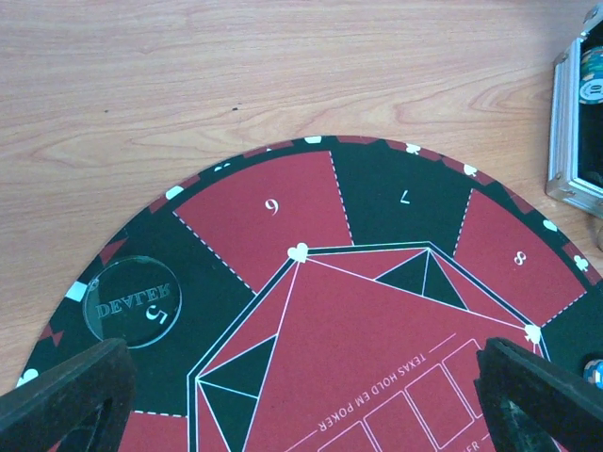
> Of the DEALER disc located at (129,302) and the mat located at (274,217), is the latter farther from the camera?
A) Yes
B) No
A
